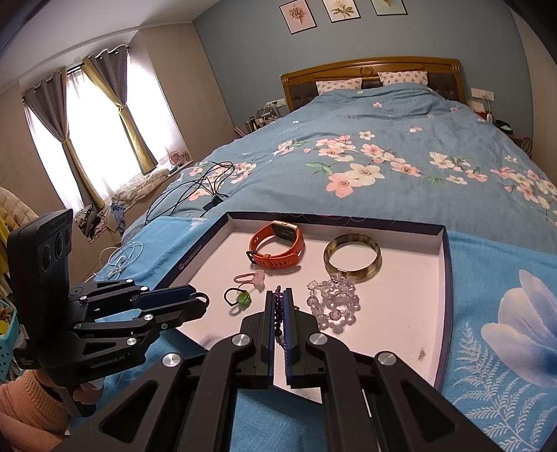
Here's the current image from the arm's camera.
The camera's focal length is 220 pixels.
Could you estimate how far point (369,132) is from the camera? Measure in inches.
30.0 inches

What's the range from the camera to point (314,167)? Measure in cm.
54.7 centimetres

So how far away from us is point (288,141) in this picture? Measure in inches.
34.4 inches

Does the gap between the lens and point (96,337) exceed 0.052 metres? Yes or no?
yes

